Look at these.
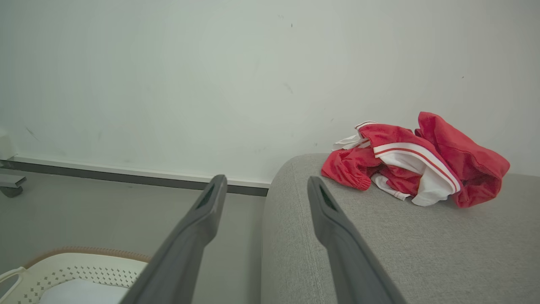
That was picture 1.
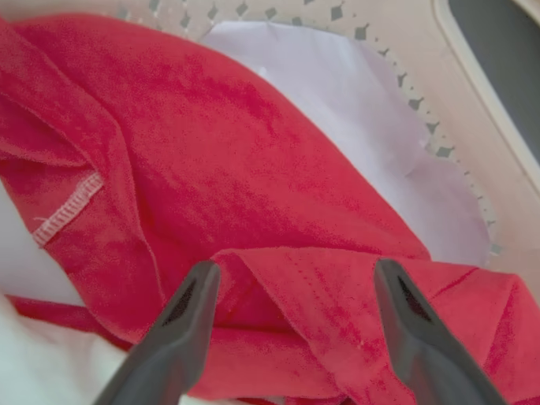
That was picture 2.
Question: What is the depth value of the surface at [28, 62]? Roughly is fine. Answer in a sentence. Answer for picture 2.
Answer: The depth is 14 centimeters.

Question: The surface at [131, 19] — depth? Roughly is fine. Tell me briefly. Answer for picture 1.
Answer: Around 54 centimeters.

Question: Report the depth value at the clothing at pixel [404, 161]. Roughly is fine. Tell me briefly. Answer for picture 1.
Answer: Maybe 31 centimeters.

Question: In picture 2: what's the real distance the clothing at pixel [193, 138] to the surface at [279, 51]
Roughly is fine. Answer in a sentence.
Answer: That's roughly 7 centimeters.

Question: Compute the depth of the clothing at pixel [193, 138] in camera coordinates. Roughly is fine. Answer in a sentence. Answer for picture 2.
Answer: Its depth is about 15 centimeters.

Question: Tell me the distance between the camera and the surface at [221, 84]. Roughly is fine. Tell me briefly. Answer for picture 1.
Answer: Looks like 63 centimeters.

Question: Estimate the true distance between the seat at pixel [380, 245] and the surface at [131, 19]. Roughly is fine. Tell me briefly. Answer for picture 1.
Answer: Estimated: 77 centimeters.

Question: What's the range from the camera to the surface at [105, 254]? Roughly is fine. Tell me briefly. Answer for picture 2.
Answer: Somewhere near 16 centimeters.

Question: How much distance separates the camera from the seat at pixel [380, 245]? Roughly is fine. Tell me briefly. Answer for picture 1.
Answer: 25 centimeters from the camera.

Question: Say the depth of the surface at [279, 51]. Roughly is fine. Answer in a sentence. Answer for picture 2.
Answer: Its depth is about 19 centimeters.

